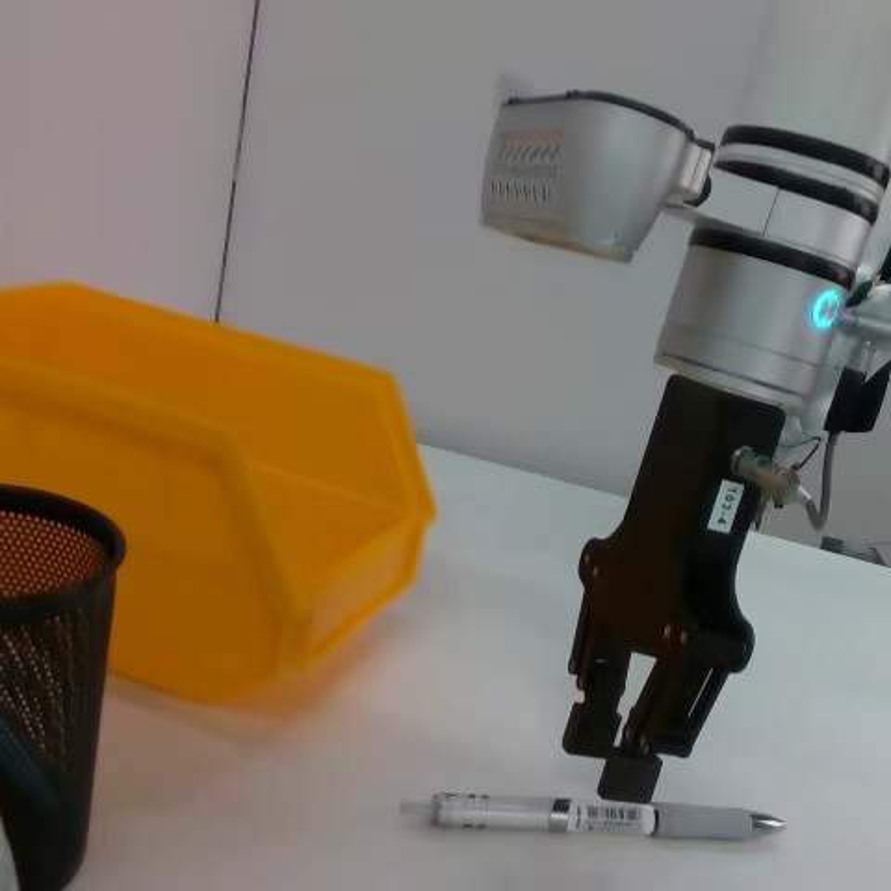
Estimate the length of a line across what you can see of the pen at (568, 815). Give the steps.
Physical size ≈ 15.2 cm
Edges: (401, 808), (783, 826)
Size in the image = √((783 − 401)² + (826 − 808)²) = 382 px
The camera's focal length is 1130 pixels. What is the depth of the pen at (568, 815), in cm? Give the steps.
Distance = focal length × physical size / size in the image = 1130 × 15.2 / 382 = 45.0 cm
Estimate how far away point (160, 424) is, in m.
0.410
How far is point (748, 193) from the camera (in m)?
0.339
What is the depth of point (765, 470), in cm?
35.4
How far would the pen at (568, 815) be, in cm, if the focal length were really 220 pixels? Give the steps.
Distance = focal length × physical size / size in the image = 220 × 15.2 / 382 = 8.8 cm
